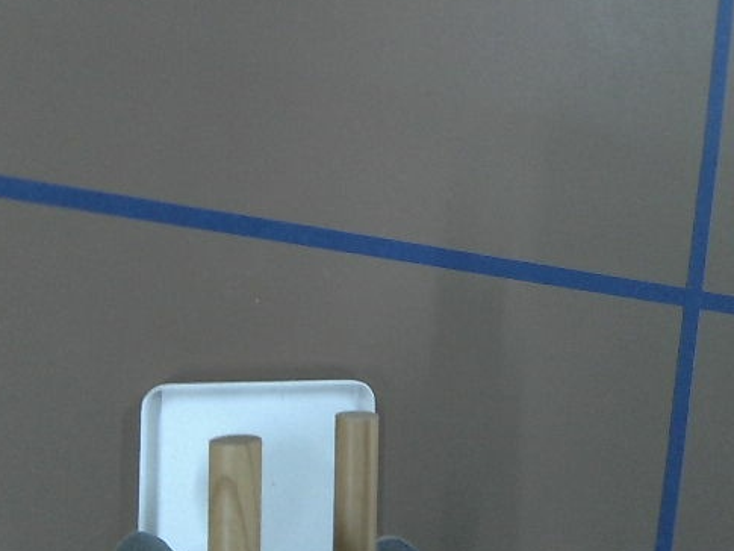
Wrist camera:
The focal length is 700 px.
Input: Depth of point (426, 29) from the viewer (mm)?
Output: 354 millimeters.
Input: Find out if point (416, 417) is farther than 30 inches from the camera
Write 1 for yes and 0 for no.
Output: 0
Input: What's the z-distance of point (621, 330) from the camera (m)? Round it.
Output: 0.37 meters.
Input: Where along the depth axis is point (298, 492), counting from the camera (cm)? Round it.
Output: 33 centimeters.
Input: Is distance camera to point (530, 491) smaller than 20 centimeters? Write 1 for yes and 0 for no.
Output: 0
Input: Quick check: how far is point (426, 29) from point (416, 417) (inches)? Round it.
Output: 8 inches.
